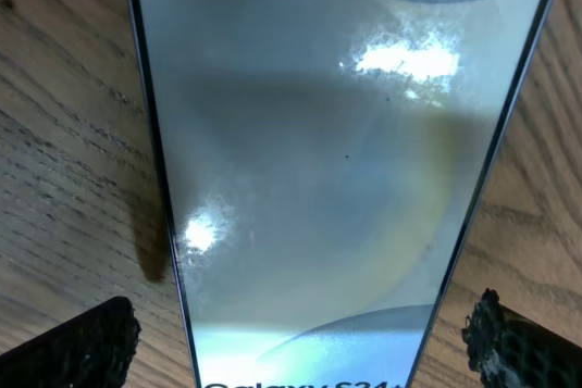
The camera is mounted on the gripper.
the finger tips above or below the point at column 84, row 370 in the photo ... above
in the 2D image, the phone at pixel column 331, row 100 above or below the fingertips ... above
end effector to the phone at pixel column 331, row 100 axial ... 7mm
